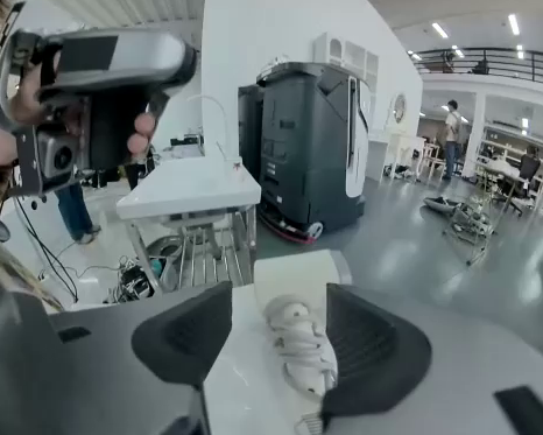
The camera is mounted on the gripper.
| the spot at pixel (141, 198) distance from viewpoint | 49.0 centimetres |
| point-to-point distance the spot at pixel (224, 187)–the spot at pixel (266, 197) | 65.8 centimetres |
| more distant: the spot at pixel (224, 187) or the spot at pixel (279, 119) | The spot at pixel (279, 119) |
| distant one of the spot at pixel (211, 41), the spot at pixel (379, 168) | The spot at pixel (379, 168) |
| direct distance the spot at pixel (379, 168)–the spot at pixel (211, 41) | 241.7 centimetres |
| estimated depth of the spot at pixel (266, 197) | 122.9 centimetres |
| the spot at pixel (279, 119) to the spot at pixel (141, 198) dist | 79.9 centimetres |
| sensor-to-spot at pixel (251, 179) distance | 66.3 centimetres |
